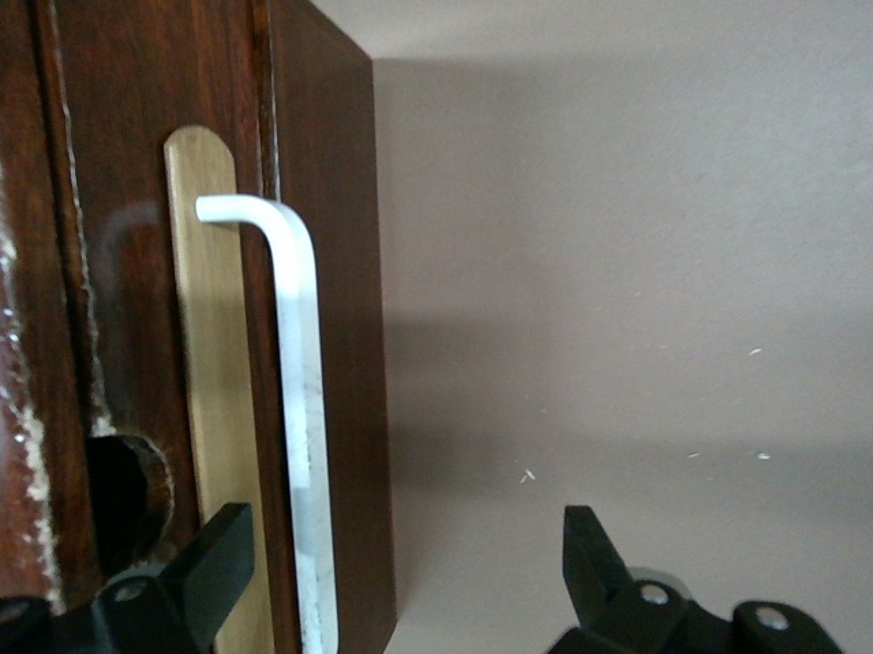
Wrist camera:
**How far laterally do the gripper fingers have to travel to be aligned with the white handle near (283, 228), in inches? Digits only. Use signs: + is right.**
-1.4

